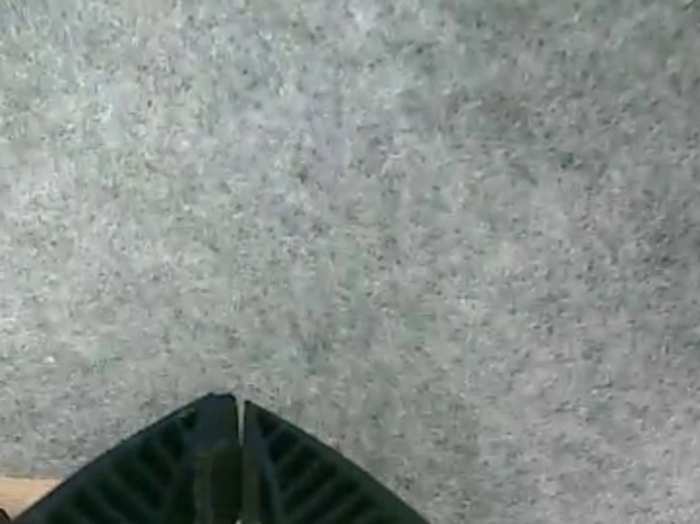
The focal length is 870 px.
Taking depth into account, the spot at pixel (668,420) and the spot at pixel (433,74) are 10.6 cm apart.
The spot at pixel (355,249) and the spot at pixel (204,162) sit about 4.0 cm from each other.
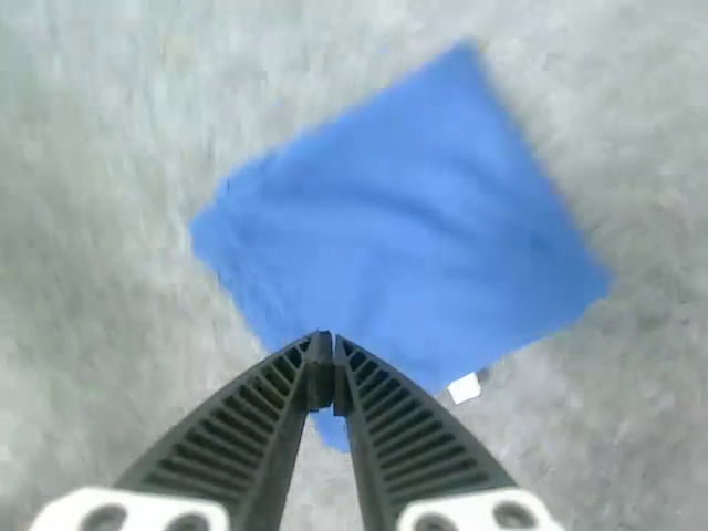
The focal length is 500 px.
Taking depth into account, the spot at pixel (205,478) and the spot at pixel (592,93) are 27.0 cm apart.
The spot at pixel (406,446) and the spot at pixel (297,224) sit about 19.8 cm from each other.
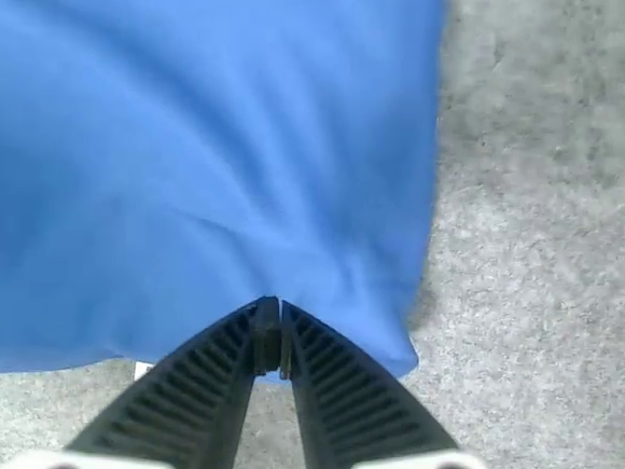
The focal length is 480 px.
Taking depth into account, the spot at pixel (561,7) and the spot at pixel (158,422) are 16.1 cm apart.
The spot at pixel (595,261) and the spot at pixel (403,394) sit about 11.7 cm from each other.
